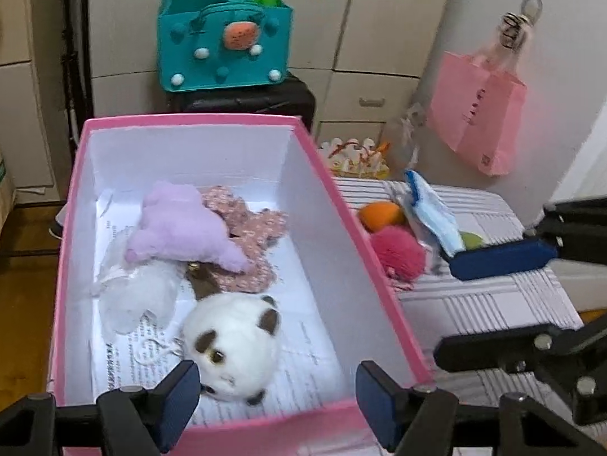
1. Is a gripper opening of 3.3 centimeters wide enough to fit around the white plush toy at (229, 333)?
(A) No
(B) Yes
(A) No
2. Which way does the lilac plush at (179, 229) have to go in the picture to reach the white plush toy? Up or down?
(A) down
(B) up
(A) down
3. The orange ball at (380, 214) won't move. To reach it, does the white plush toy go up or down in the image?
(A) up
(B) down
(A) up
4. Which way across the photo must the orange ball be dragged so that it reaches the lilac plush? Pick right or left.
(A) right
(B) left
(B) left
